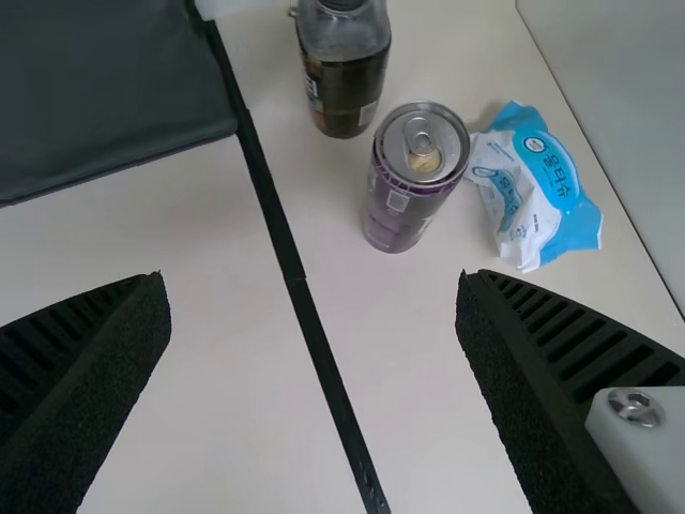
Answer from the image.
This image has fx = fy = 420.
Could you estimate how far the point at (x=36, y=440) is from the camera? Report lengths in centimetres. about 6.2 centimetres
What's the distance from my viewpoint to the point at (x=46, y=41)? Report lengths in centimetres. about 25.7 centimetres
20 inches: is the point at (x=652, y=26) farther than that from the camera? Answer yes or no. no
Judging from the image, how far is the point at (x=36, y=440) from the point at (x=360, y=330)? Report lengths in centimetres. about 31.1 centimetres
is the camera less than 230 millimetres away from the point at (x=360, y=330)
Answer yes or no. no
